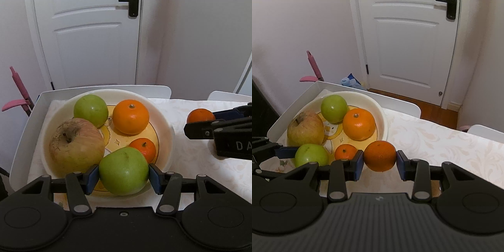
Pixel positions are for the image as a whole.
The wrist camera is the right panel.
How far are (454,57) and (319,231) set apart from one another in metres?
1.144

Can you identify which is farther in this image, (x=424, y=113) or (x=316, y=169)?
(x=424, y=113)

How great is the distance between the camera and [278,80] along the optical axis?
24.51 inches

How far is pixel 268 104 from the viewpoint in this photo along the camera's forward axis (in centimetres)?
43.5

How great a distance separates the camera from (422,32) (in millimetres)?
836

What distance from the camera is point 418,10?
71.5cm

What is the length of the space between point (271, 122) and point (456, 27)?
1202 millimetres

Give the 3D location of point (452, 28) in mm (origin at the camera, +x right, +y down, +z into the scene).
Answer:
(498, -646, 707)

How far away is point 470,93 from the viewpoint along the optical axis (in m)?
0.891

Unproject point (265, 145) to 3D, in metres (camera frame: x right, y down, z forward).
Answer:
(-0.151, 0.029, 0.149)

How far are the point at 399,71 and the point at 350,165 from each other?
4.054ft

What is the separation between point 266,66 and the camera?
1.693 feet

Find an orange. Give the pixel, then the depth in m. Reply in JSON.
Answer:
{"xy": [380, 156], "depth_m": 0.130}

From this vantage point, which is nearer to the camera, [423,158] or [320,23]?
[423,158]

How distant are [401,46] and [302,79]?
82.3cm

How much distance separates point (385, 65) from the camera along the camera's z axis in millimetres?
1223

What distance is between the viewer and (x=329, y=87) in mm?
340

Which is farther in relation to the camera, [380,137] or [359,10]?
[359,10]
